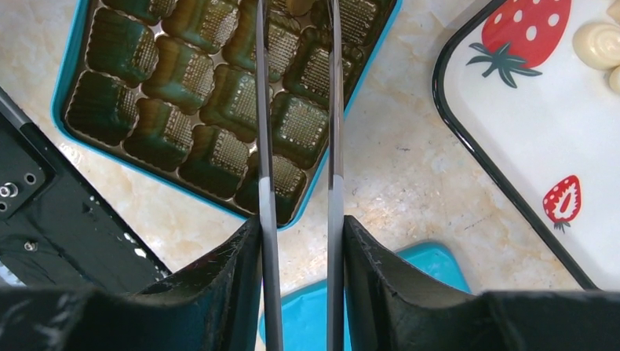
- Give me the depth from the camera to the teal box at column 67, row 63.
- 221 millimeters
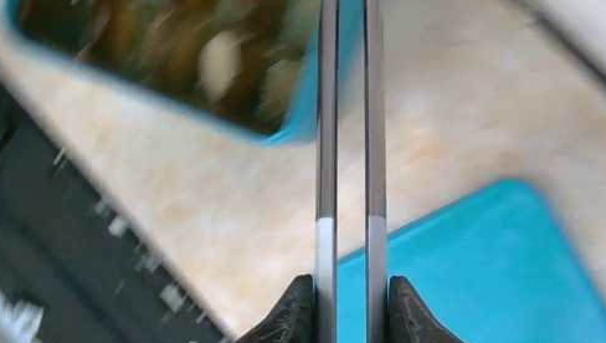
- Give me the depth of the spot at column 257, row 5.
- 311 millimeters
